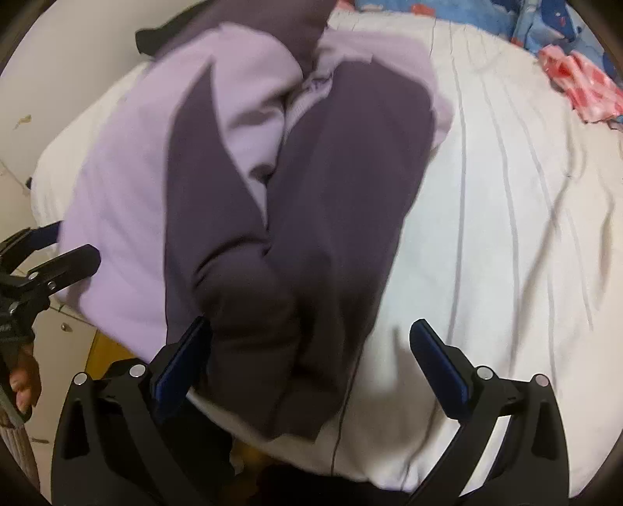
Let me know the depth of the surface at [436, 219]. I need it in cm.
about 16.1 cm

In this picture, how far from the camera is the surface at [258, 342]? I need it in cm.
about 10.0 cm

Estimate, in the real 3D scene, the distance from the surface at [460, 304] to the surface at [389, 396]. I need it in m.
about 0.072 m

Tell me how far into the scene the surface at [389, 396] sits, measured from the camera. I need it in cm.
about 11.4 cm

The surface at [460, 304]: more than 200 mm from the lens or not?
no

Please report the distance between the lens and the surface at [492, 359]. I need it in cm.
about 10.9 cm

